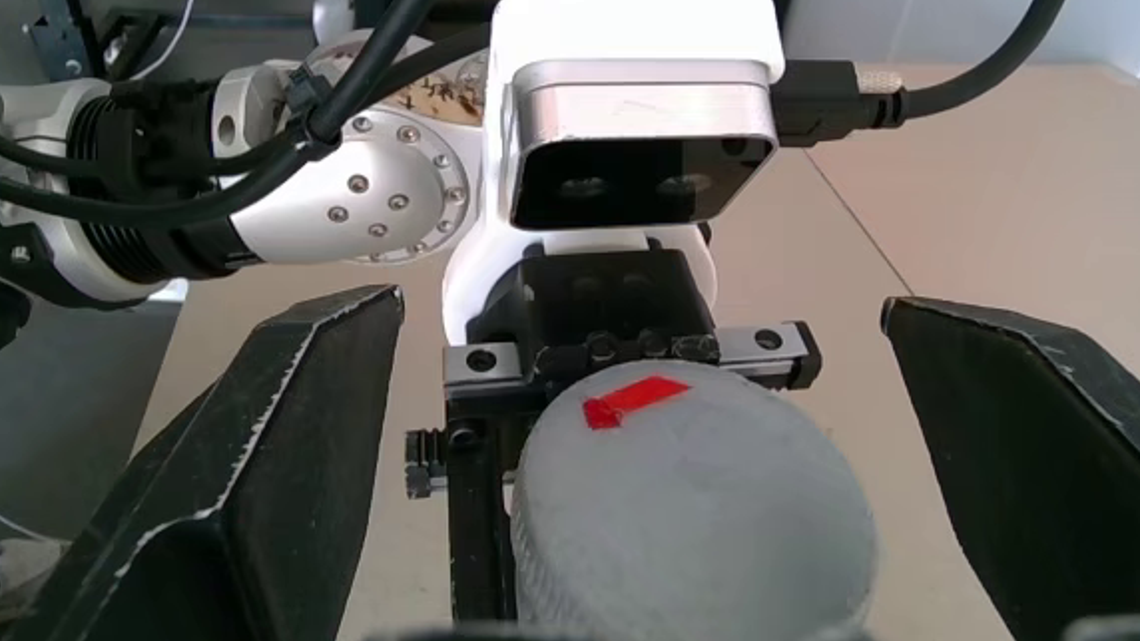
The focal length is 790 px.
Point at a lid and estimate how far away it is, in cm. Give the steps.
Pixel: (692, 506)
Edge pixels: (513, 526), (875, 526)
Apparent span = 875 − 513 = 362 px
Physical span ≈ 4.4 cm
Depth = focal length × physical span / apparent span = 790 × 4.4 / 362 = 9.6 cm
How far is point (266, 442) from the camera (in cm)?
6.4
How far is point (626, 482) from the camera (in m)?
0.10
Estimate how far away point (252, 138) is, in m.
0.21
